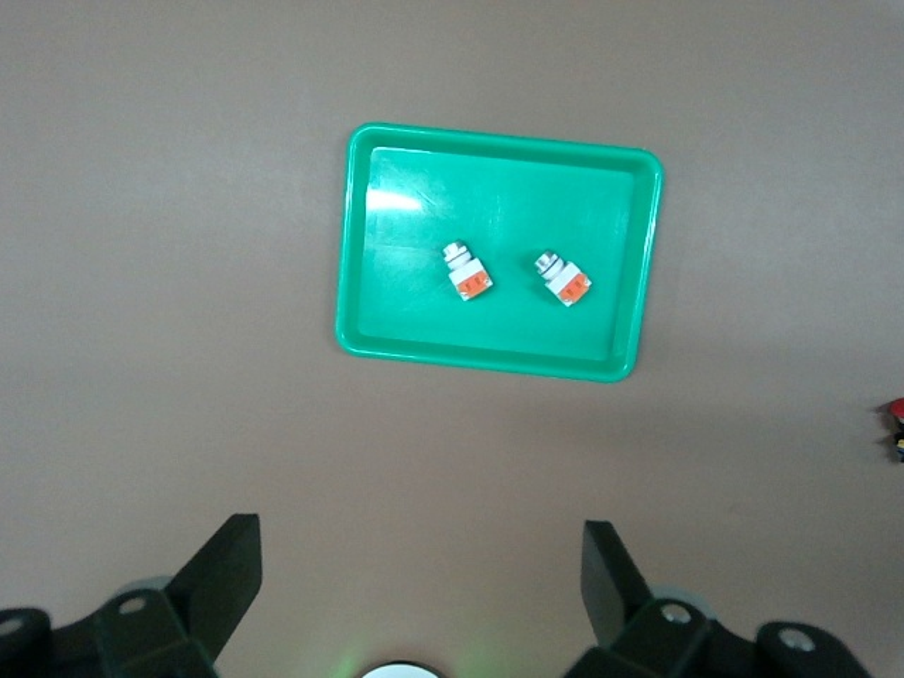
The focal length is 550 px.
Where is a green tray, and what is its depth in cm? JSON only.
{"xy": [424, 297], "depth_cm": 63.1}
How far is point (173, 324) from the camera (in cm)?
64.2
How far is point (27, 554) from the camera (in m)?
0.70
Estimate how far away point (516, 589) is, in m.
0.69
